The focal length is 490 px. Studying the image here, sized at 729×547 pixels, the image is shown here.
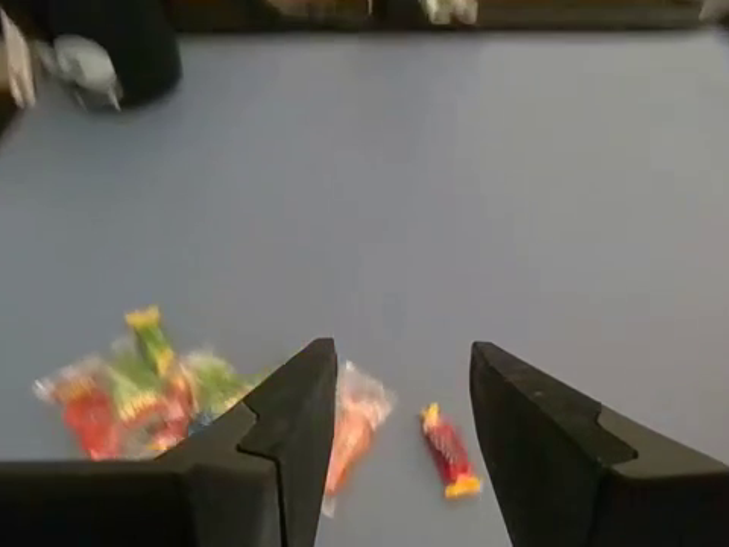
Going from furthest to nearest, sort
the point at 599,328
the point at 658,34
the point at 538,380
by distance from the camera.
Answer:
the point at 658,34, the point at 599,328, the point at 538,380

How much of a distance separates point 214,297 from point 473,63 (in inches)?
13.88

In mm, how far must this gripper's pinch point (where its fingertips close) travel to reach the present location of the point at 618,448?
52

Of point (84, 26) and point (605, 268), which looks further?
point (84, 26)

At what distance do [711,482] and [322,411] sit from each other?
57mm

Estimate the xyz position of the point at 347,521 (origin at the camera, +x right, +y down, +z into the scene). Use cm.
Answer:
(-0.9, 12.7, 24.9)

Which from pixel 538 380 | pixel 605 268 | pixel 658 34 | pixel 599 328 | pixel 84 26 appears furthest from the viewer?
pixel 658 34

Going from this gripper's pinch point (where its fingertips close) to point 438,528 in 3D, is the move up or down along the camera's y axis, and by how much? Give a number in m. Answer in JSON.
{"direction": "down", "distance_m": 0.110}

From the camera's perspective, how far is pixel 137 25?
399mm

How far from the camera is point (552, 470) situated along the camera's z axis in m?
0.071

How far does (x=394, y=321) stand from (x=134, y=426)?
16.4 cm

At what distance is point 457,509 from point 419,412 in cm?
5.5

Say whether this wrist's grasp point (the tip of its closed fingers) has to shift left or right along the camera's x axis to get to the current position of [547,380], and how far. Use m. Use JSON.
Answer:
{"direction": "right", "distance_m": 0.022}

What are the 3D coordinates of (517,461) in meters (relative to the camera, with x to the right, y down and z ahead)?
(0.025, 0.031, 0.081)

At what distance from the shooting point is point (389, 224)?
1.215 ft

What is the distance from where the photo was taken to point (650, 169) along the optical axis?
40.5cm

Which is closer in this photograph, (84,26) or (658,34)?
(84,26)

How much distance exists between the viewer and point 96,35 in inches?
15.13

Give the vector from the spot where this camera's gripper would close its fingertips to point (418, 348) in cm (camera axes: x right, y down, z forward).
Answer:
(2.4, 2.8, 19.9)

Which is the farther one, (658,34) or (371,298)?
(658,34)

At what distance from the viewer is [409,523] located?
248 millimetres

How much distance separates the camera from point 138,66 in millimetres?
425

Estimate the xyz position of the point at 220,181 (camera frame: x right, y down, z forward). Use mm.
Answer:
(-117, -75, 399)

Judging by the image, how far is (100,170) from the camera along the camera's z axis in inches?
15.98

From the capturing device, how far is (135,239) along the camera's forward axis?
1.186ft

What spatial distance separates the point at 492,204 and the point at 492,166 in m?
0.043

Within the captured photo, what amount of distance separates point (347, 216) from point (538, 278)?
0.480 feet
